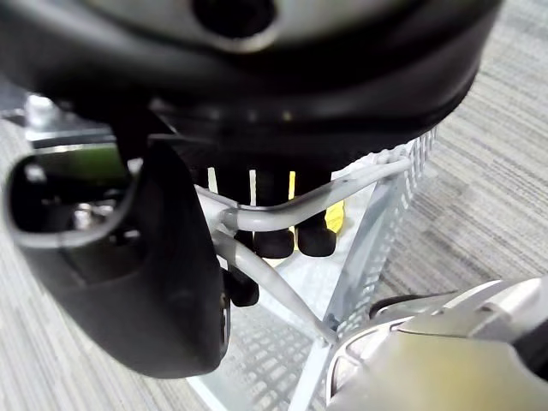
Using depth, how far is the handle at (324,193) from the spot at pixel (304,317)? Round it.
7cm
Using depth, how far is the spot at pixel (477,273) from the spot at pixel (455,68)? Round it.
64cm
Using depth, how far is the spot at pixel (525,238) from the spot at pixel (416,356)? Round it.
62cm
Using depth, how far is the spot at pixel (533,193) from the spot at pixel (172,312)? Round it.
74cm
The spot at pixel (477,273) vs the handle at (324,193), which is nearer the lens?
The handle at (324,193)
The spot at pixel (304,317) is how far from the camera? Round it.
13cm
